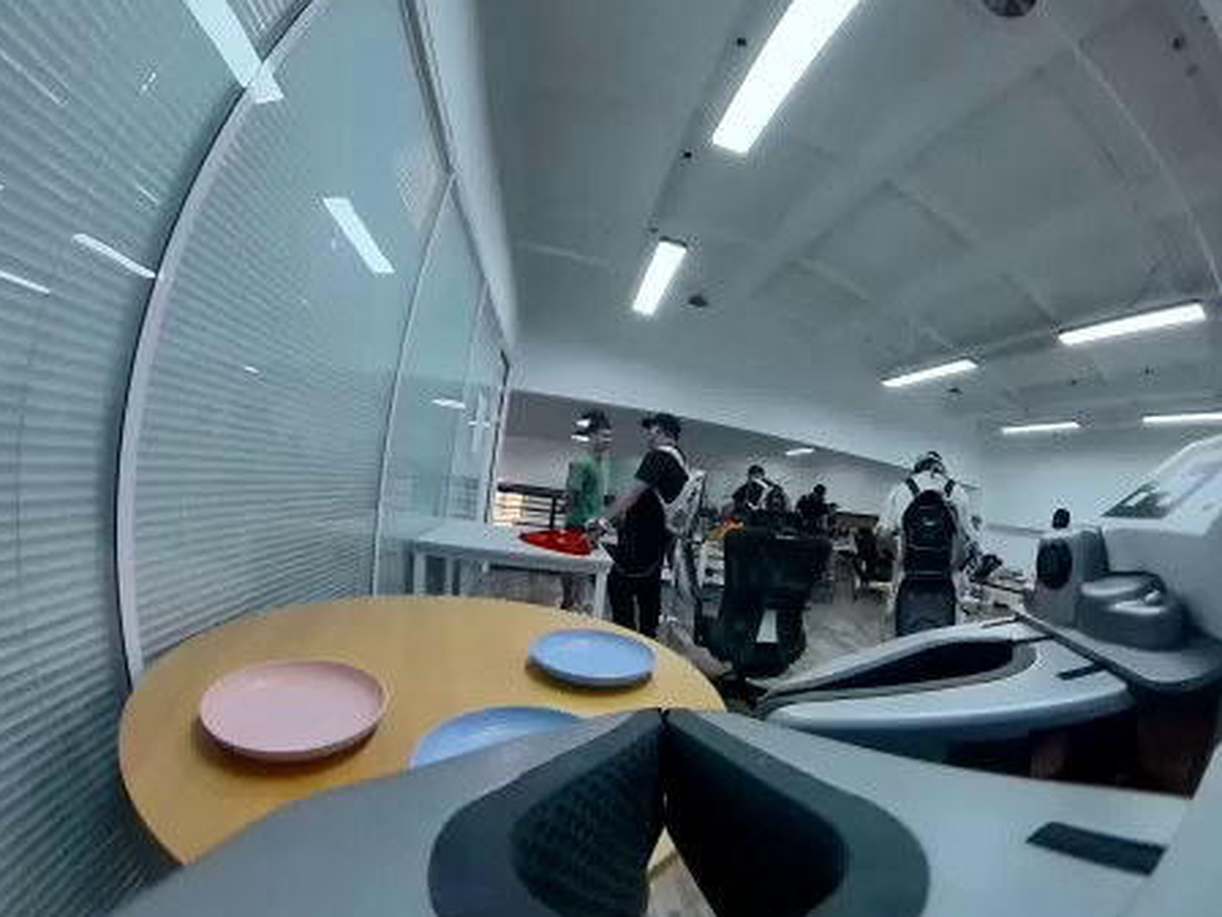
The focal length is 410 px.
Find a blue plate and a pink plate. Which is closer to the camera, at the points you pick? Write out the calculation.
Blue plate: pixel (583, 654), depth ≈ 85.0 cm
Pink plate: pixel (317, 714), depth ≈ 43.5 cm
Compare the depths: 43.5 < 85.0
Answer: pink plate
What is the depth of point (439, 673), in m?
0.64
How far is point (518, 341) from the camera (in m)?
5.00
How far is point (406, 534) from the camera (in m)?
1.83
